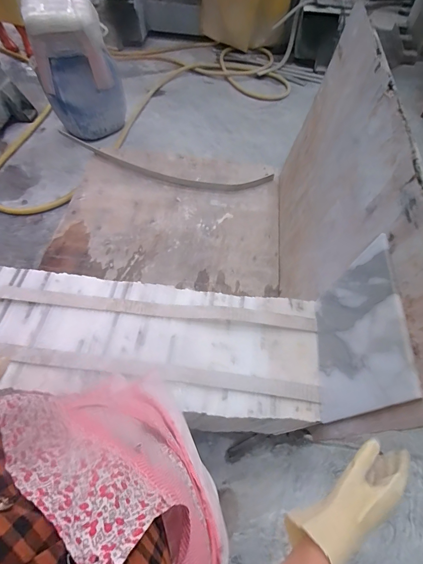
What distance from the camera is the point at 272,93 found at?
89.54 inches

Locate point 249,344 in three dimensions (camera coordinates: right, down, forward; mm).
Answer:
(98, 155, 794)

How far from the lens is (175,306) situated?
84.3 cm

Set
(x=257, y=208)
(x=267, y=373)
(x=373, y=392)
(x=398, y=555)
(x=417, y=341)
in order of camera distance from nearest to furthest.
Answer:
(x=417, y=341) → (x=373, y=392) → (x=267, y=373) → (x=398, y=555) → (x=257, y=208)

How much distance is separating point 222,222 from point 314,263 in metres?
0.565

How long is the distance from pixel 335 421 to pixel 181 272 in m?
0.759

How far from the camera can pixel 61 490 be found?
0.215m

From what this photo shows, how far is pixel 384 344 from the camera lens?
526 mm

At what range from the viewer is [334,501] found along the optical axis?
0.383 m

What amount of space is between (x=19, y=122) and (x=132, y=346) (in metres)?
2.099

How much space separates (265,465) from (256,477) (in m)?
0.048

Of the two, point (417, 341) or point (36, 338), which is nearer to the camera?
point (417, 341)

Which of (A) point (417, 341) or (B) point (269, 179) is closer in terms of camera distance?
(A) point (417, 341)

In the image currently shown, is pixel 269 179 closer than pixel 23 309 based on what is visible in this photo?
No

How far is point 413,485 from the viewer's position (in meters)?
1.030

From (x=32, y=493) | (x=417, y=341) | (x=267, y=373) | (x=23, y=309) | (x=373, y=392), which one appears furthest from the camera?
(x=23, y=309)

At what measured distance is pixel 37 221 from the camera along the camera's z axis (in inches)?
67.08

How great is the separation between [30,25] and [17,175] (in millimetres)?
761

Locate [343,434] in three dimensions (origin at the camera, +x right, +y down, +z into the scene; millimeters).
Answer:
(265, 303, 628)

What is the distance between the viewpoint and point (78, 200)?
1.461m

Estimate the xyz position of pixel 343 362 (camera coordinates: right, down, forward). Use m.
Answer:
(0.281, 0.169, 0.660)

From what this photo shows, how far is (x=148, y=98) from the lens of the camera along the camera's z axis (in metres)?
2.321

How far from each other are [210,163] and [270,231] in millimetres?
500
